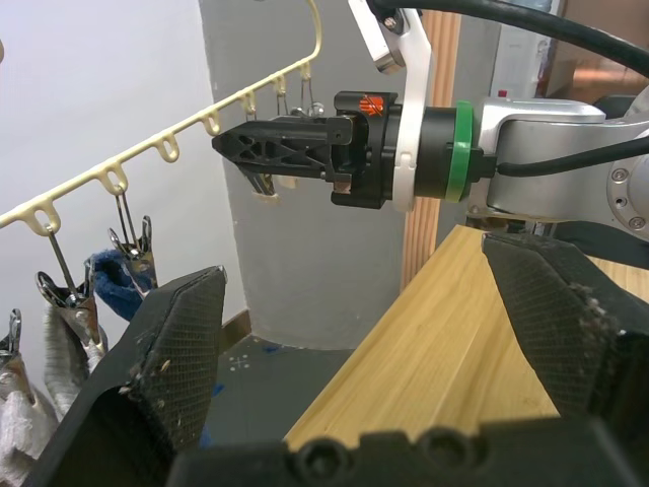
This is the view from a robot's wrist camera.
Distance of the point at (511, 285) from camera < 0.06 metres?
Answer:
Nope
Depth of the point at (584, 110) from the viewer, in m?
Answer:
0.180
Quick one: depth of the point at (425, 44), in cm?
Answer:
17.9
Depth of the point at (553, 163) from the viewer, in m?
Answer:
0.174
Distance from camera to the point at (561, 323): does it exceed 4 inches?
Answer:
Nope
